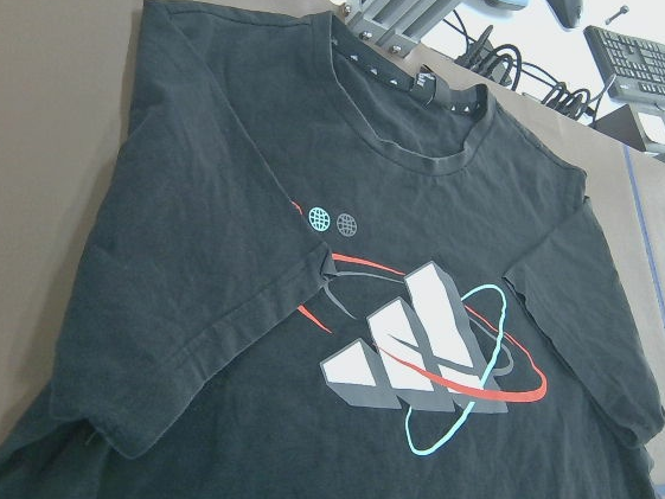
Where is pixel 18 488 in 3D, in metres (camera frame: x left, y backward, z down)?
(0.142, -0.248, 0.109)

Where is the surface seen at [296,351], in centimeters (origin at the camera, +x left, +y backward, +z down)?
(2.3, -35.0, 6.5)

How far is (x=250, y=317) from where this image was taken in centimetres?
33.5

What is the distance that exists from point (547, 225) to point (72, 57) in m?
0.440

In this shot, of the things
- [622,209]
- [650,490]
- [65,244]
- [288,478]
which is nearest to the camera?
[65,244]

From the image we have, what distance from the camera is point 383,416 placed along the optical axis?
369mm

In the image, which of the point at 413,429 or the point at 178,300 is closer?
the point at 178,300

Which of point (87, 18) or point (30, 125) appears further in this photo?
point (87, 18)

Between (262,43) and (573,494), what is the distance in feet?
1.405

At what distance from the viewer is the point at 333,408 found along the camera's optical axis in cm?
35.1

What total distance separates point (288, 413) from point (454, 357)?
15.1 cm

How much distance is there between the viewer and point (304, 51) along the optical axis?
0.426 m

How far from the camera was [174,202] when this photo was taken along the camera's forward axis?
1.087 ft

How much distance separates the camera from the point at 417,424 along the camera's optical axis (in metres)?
0.383

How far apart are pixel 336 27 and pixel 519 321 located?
0.293 metres

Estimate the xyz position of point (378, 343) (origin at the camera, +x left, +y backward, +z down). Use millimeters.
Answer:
(-32, -388, 66)

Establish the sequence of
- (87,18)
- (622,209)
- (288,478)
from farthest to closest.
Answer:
(622,209) > (87,18) > (288,478)

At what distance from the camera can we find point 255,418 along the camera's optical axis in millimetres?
320

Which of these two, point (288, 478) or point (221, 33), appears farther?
point (221, 33)

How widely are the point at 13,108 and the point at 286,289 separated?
188mm

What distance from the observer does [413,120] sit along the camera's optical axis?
1.599 feet

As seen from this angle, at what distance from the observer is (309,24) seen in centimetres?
43.2

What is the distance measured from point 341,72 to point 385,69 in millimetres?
49
